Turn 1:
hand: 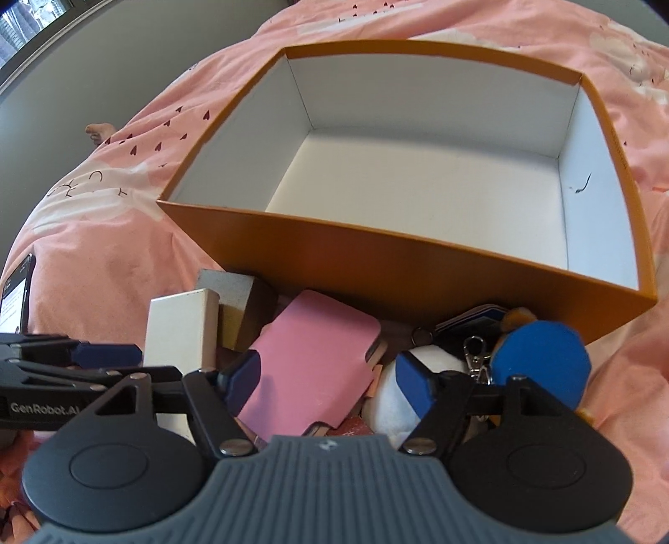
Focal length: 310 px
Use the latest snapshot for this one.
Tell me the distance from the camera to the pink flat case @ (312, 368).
~18.2 centimetres
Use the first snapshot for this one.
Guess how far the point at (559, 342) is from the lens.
~10.2 centimetres
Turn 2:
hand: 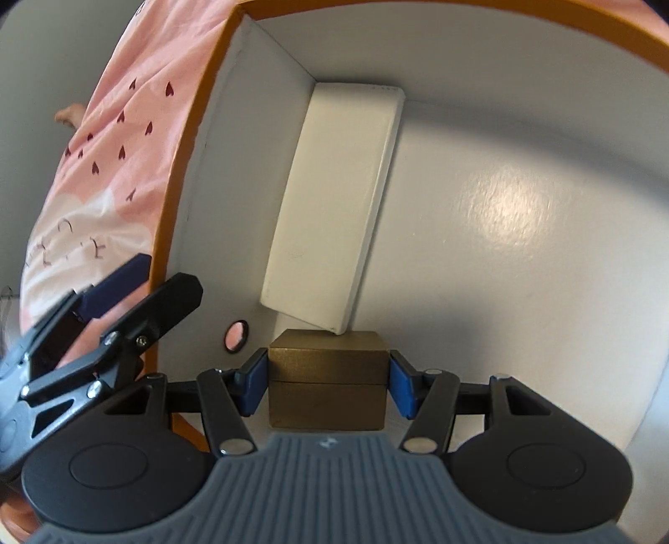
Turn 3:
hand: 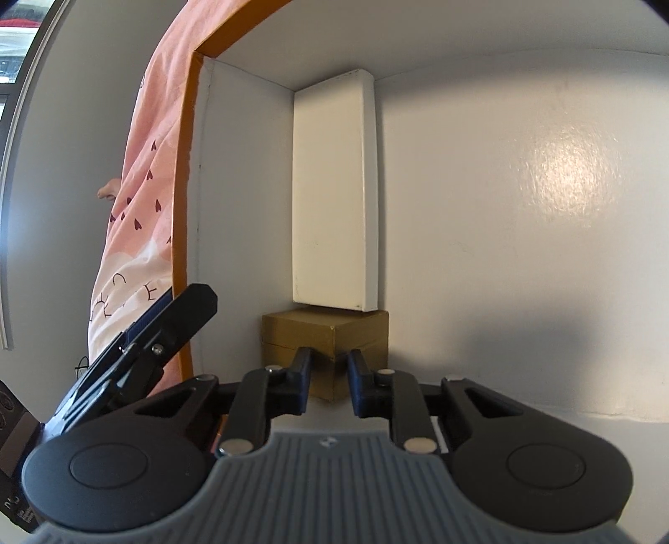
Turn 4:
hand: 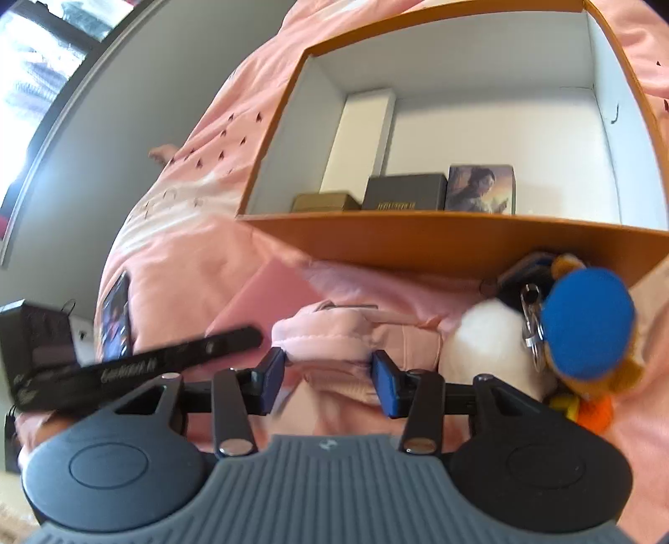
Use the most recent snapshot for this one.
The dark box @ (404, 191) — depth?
~25.3 centimetres
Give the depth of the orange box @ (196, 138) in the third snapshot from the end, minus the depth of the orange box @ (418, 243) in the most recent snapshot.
-7.1 centimetres
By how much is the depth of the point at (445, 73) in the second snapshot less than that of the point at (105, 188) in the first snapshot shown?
18.1 centimetres
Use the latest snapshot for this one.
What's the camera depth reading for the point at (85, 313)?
~105.5 centimetres
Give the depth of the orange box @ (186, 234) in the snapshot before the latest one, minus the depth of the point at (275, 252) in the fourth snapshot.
-19.8 centimetres
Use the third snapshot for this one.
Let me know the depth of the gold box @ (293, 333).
~16.2 centimetres
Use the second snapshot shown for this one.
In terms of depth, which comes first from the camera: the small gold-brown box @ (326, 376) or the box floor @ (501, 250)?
the small gold-brown box
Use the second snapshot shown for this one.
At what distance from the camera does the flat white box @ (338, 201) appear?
~17.8 centimetres
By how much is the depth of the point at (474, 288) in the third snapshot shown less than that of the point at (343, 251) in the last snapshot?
9.9 centimetres
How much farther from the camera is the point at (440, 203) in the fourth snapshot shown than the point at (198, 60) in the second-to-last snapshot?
9.7 centimetres
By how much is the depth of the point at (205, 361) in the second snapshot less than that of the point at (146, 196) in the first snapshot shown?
15.3 centimetres
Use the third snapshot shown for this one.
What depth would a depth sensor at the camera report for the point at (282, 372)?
~10.4 centimetres
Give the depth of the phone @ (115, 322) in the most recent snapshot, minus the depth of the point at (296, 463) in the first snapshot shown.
24.6 centimetres
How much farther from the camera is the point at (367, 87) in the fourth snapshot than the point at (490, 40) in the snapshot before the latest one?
19.4 centimetres
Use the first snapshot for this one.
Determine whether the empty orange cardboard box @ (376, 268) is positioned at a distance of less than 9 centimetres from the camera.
no
